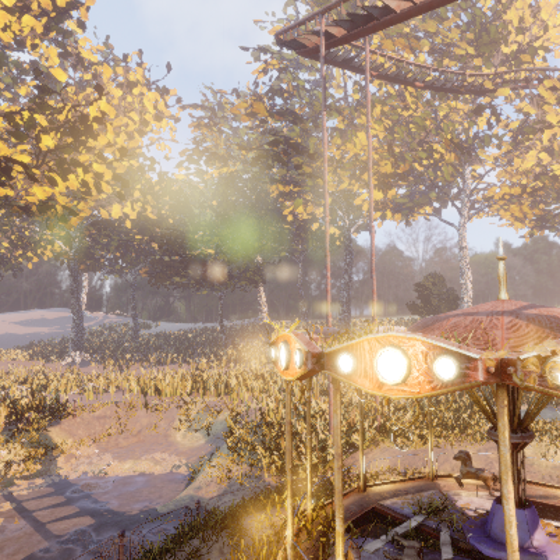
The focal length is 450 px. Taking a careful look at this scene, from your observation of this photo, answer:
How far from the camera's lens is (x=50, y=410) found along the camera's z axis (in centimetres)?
2114

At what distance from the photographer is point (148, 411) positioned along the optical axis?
23.0 metres

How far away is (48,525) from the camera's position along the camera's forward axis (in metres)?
13.3

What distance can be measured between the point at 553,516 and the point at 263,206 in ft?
180

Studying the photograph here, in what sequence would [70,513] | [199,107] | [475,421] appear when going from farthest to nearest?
[199,107] > [475,421] > [70,513]

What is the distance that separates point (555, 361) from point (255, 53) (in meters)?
51.8

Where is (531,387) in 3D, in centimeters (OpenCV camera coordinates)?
(218, 94, 368)

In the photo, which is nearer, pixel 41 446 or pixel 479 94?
pixel 41 446

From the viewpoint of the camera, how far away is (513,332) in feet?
19.0

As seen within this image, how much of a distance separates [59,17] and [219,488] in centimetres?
3347

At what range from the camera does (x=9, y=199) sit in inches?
1154

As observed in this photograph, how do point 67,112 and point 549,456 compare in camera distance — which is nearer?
point 549,456

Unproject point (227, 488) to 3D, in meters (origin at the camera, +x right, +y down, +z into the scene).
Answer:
(-1.63, 6.74, 14.31)

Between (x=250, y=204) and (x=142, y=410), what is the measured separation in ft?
141

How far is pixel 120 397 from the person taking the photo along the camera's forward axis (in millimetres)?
25785

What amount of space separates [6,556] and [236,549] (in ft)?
22.2

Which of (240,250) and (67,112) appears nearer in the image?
(67,112)

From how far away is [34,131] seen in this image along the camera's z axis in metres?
28.2

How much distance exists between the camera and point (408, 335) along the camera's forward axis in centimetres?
436

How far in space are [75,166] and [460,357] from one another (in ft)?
89.6

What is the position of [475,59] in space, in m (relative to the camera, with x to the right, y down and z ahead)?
(16.56, -18.48, 37.00)

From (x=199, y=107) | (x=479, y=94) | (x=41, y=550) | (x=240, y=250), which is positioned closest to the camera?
(x=41, y=550)

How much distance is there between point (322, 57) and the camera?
1685 cm
